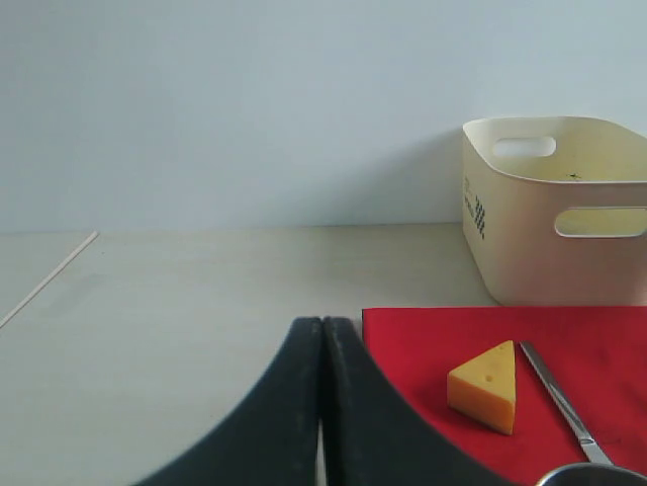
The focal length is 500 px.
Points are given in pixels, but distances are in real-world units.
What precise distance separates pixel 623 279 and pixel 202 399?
40.4 centimetres

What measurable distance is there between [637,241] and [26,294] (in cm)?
64.2

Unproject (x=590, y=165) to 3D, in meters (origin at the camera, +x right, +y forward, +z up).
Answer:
(0.336, 0.627, 0.069)

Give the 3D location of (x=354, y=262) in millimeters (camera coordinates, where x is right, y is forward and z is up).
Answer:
(40, 609, -52)

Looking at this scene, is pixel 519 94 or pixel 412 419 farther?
pixel 519 94

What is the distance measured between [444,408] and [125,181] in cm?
52.2

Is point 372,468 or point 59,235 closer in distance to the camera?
point 372,468

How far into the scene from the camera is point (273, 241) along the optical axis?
67.2 centimetres

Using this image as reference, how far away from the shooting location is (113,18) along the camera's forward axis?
612 mm

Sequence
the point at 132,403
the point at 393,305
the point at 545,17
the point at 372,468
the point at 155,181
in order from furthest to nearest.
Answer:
the point at 155,181 → the point at 545,17 → the point at 393,305 → the point at 132,403 → the point at 372,468

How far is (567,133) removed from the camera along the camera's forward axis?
63.2 cm

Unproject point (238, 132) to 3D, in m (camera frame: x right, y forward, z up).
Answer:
(-0.111, 0.662, 0.117)

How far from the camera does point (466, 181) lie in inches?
24.34

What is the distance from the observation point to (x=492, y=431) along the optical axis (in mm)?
356

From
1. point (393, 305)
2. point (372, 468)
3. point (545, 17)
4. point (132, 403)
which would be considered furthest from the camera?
point (545, 17)

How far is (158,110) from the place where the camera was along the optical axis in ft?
2.15

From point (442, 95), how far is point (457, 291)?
24.8 centimetres

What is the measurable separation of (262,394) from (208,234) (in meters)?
0.64

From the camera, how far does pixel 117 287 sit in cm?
58.4

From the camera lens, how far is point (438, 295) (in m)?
0.53

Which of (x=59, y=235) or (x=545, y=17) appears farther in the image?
(x=59, y=235)

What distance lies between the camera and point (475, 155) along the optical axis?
54.6cm

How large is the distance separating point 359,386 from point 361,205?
0.61 metres
